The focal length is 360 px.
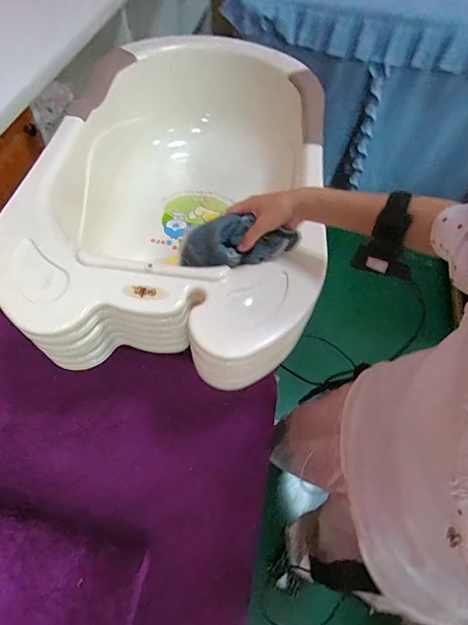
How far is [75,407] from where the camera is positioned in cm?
72.9

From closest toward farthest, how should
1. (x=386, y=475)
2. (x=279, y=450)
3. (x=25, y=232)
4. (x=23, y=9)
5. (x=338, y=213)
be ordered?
1. (x=386, y=475)
2. (x=338, y=213)
3. (x=25, y=232)
4. (x=279, y=450)
5. (x=23, y=9)

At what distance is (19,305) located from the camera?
0.48 meters

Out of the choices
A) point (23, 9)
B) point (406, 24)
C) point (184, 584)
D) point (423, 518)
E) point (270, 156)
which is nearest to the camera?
point (423, 518)

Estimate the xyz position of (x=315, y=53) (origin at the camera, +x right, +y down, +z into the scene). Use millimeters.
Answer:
(303, -960, 1331)

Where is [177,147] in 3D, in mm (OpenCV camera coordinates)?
(-146, -426, 932)

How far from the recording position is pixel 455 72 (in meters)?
1.34

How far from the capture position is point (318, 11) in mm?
1159

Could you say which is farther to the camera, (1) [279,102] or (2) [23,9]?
(2) [23,9]

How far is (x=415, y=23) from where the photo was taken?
1.17 metres

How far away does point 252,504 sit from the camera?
77.3 cm

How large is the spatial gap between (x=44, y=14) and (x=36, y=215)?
136.0cm

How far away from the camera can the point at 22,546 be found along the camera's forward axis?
0.56 meters

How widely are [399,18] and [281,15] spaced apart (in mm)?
378

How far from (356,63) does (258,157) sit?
0.77 metres

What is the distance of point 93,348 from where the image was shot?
1.834 feet

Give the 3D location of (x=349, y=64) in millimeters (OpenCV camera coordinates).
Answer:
(428, -924, 1339)

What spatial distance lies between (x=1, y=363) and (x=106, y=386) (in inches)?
9.37

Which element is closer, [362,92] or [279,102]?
[279,102]

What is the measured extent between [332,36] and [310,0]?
158 mm

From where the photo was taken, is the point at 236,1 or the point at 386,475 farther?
the point at 236,1

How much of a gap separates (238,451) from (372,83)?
4.715 ft

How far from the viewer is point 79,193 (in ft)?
2.26
